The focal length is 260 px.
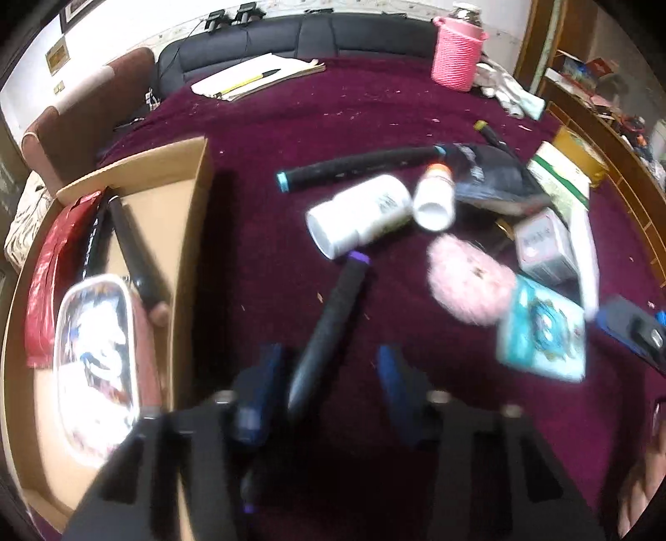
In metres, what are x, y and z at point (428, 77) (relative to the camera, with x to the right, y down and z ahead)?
(0.184, -0.389, 0.349)

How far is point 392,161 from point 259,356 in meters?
0.172

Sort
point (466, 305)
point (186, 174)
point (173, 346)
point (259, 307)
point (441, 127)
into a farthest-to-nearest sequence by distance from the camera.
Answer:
point (441, 127)
point (186, 174)
point (259, 307)
point (466, 305)
point (173, 346)

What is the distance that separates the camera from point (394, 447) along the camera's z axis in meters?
0.104

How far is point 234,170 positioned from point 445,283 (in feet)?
0.610

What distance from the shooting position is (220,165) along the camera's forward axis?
0.200m

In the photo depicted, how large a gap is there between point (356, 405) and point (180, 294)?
10.1cm

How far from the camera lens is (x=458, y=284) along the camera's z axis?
0.120 metres

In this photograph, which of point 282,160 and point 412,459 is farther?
point 282,160

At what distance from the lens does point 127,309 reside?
9.2 centimetres

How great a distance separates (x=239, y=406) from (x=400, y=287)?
4.19 inches

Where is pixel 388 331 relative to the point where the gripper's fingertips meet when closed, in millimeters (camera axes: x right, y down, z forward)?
(30, -7, 2)

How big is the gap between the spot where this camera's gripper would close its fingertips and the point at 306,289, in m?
0.035

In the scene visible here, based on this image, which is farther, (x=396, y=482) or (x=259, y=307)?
(x=259, y=307)

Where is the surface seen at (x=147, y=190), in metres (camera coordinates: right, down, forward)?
(-0.171, -0.083, 0.181)

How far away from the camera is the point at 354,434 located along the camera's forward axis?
0.107m

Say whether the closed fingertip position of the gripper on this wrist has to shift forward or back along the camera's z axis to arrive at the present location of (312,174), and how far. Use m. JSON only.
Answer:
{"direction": "forward", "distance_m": 0.044}

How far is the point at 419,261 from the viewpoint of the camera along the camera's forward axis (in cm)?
15.3

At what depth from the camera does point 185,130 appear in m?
0.241

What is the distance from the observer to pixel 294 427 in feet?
0.344

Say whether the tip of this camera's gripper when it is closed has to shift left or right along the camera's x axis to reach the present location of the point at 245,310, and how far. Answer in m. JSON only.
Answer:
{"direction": "left", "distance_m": 0.048}

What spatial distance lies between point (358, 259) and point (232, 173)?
0.139m

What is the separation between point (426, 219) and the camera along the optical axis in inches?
6.02

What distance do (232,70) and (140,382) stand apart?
0.516 m

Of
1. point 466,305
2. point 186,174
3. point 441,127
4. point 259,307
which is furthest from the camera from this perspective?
point 441,127

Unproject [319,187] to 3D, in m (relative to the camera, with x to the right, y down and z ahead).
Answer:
(-0.010, -0.068, 0.182)

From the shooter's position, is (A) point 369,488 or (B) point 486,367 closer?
(A) point 369,488
